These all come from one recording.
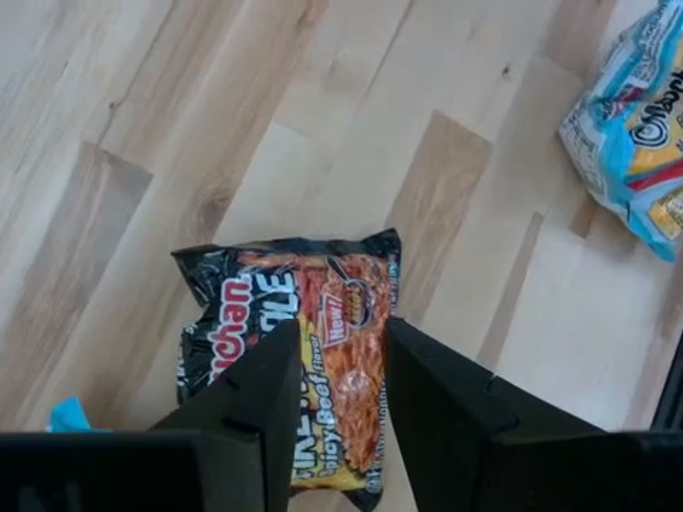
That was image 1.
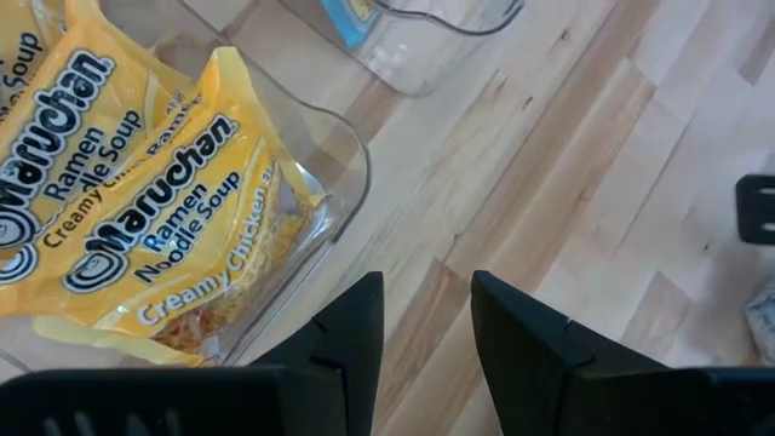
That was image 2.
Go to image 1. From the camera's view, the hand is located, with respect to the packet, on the left.
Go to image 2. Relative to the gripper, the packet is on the left.
